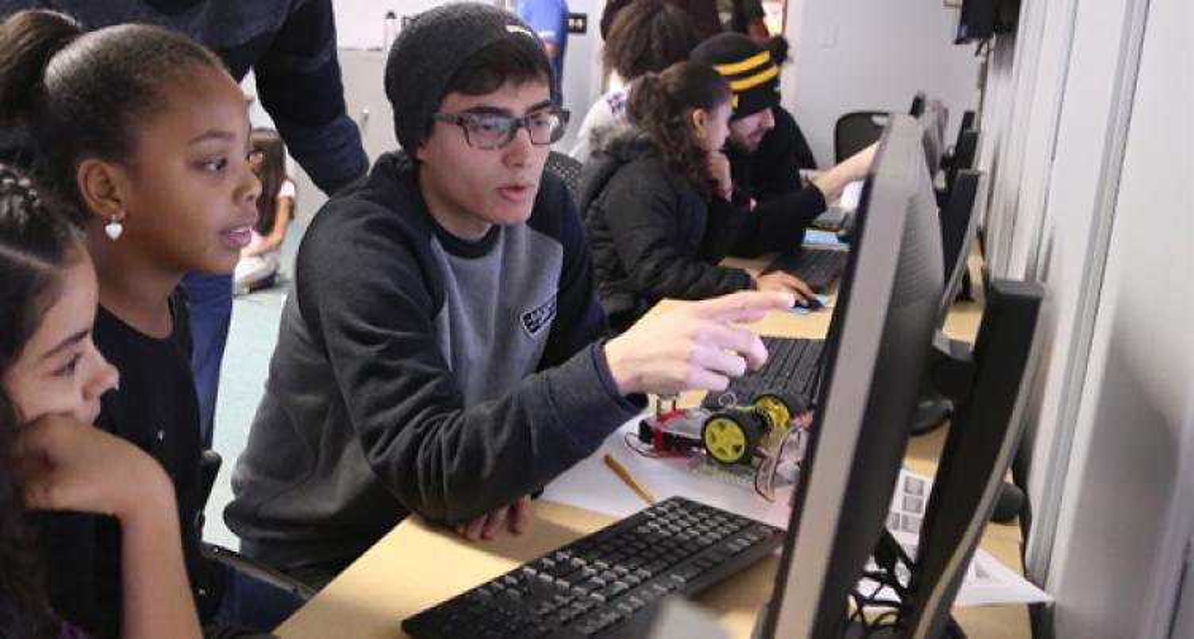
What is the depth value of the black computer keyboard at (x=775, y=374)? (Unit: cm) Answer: 253.9
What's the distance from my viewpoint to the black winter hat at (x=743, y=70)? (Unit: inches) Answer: 144.0
